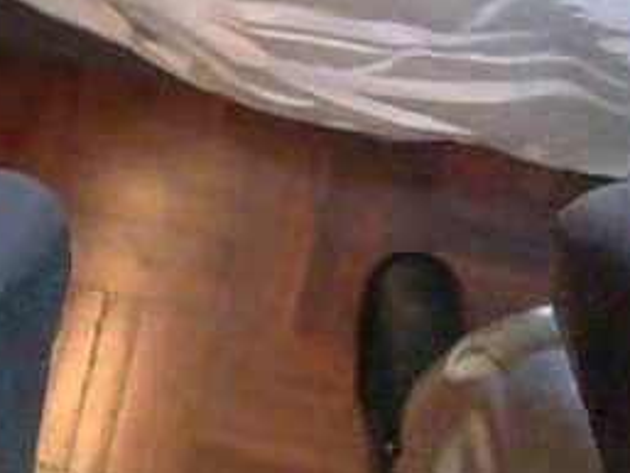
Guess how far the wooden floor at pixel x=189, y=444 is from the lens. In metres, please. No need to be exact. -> 0.66 m
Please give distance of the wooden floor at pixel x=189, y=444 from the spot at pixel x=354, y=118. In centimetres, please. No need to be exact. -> 34 cm
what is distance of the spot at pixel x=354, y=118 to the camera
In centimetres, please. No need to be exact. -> 39 cm
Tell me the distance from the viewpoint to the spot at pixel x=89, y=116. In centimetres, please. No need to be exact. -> 65 cm
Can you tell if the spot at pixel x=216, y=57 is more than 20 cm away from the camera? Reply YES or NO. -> YES
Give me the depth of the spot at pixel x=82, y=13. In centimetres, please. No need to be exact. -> 36 cm
